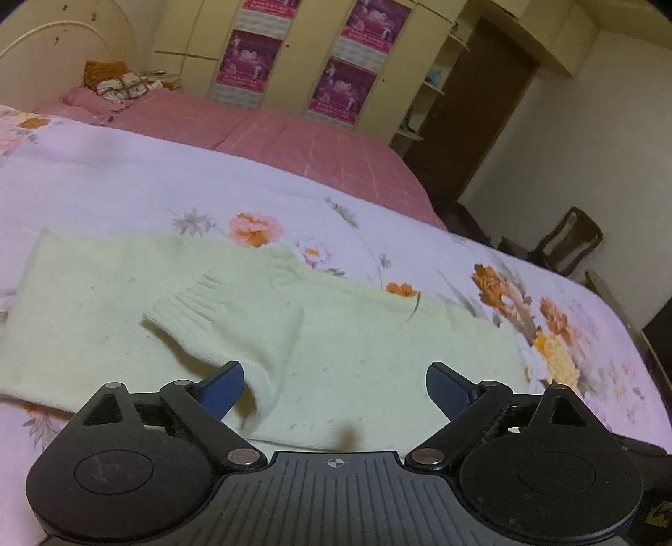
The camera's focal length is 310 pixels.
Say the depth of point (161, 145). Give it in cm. 34.9
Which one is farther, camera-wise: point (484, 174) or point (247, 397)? point (484, 174)
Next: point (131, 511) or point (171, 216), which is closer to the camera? point (131, 511)
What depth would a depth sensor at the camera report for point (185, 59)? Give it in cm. 166.0
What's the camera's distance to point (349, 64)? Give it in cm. 187.1
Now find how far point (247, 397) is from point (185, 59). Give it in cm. 256.8
